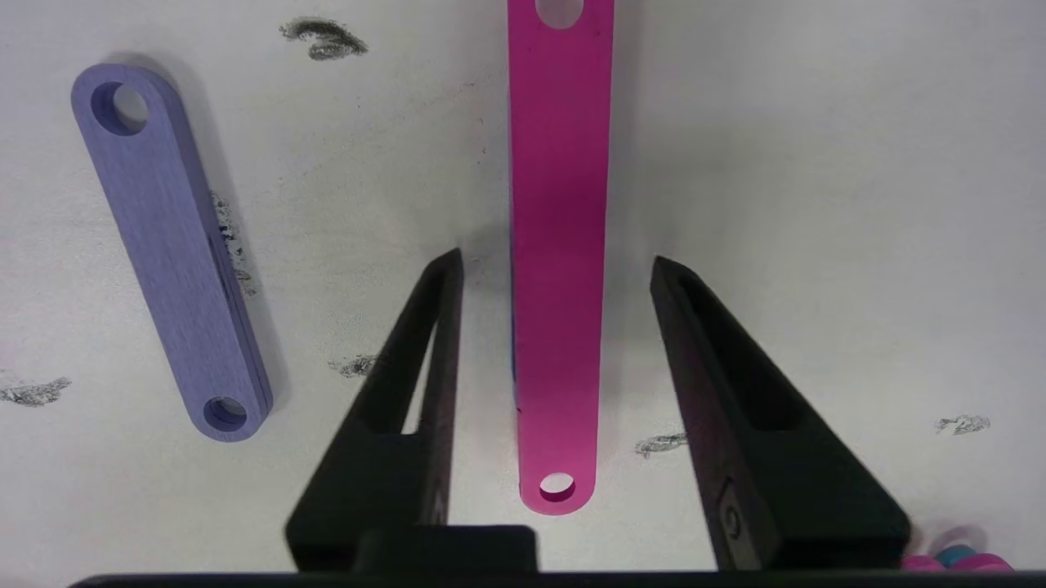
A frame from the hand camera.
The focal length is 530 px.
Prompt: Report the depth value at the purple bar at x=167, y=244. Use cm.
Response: Looks like 11.4cm.

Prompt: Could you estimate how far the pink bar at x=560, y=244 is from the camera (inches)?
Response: 4.4in, roughly.

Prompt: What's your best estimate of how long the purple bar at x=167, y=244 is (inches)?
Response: Roughly 3.4in at its longest.

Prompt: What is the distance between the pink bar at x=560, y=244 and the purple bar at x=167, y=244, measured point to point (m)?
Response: About 0.085m, straight-line.

